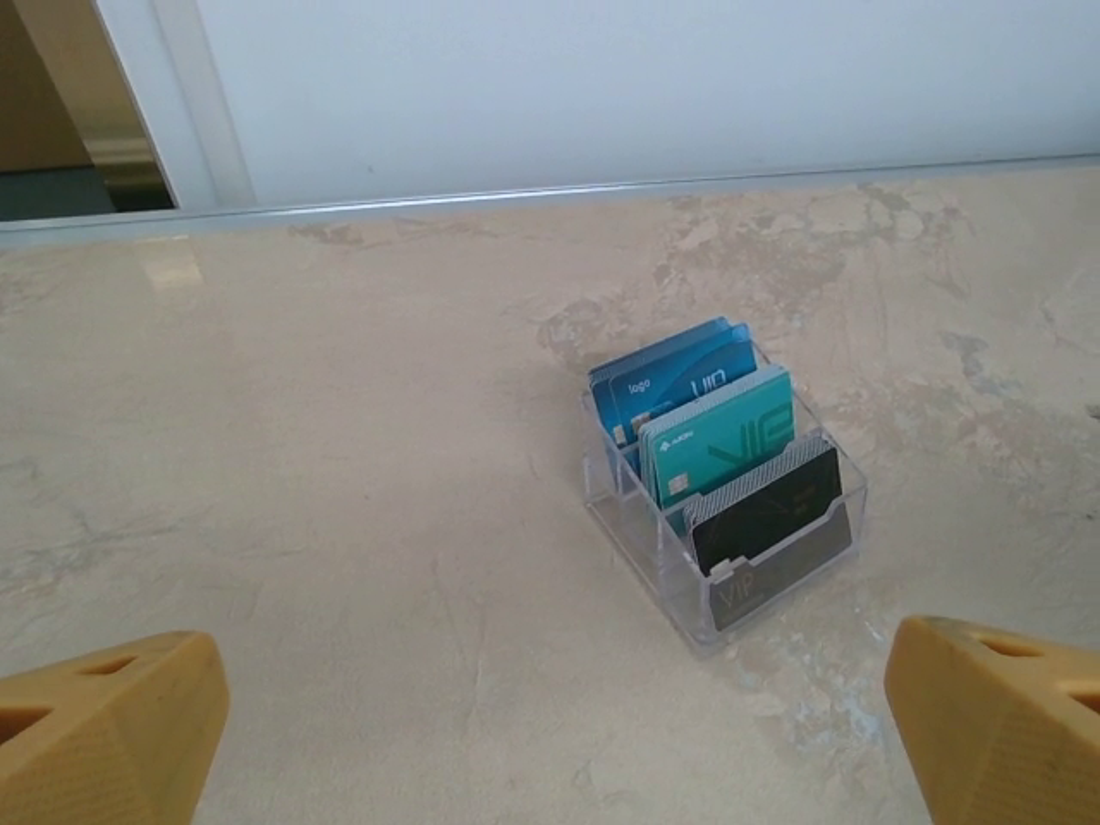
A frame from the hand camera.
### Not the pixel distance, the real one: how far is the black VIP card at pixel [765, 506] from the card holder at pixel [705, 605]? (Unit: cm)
5.3 cm

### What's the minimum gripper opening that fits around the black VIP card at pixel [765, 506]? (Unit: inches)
1.3 in

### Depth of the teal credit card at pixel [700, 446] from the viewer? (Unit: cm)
30.9 cm

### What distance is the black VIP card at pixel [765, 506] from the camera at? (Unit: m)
0.300 m

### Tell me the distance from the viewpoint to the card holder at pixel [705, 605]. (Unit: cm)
28.3 cm

